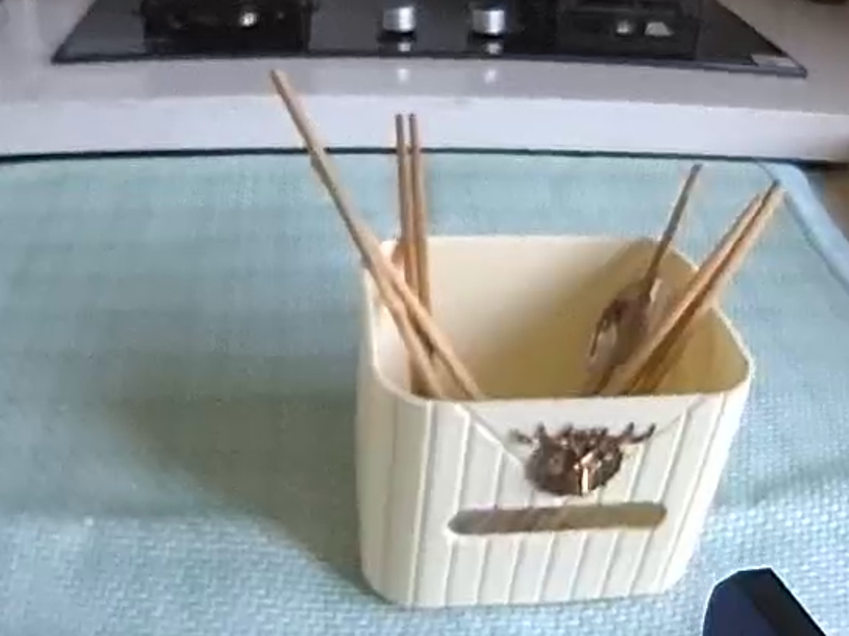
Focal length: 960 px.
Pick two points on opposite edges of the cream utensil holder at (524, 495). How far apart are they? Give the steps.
True span: about 17.6 cm
Opposite edges: (554, 238), (554, 601)
Span in the image = 601 - 238 = 363 px
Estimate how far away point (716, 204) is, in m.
0.751
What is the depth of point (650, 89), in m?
0.824
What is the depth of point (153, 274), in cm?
67.6
